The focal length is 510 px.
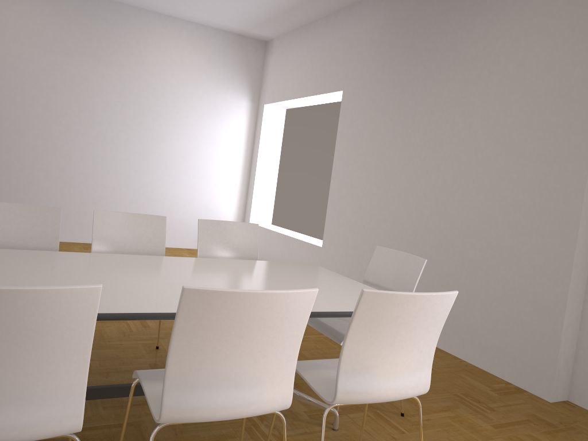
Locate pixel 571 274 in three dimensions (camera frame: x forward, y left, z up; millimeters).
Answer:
(3458, -1882, -441)

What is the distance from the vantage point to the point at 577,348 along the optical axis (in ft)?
11.7

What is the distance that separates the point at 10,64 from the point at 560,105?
21.5 ft

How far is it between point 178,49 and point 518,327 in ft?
20.3

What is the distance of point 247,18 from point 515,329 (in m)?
5.51

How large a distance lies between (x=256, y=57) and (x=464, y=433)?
6.82 meters

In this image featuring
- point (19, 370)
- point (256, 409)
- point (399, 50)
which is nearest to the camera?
point (19, 370)

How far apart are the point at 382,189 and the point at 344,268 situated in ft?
3.47

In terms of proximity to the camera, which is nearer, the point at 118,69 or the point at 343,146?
the point at 343,146

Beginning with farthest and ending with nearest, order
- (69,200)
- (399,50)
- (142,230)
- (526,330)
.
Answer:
1. (69,200)
2. (399,50)
3. (526,330)
4. (142,230)

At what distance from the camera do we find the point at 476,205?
166 inches

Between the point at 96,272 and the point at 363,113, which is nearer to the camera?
the point at 96,272

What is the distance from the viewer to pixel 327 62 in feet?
21.6

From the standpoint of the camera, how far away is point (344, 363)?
6.31 feet

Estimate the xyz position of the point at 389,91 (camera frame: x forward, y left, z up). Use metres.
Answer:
(5.39, -1.01, 1.26)

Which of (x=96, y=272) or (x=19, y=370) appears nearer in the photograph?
(x=19, y=370)

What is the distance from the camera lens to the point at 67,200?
7.25 m

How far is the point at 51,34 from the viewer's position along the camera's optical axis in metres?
6.93

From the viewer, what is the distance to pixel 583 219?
3.45 meters

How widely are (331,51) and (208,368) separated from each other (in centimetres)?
554

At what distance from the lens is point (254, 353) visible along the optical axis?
5.58 feet

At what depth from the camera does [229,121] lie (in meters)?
8.24

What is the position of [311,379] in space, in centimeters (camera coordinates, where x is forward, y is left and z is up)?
(212, -7, -71)
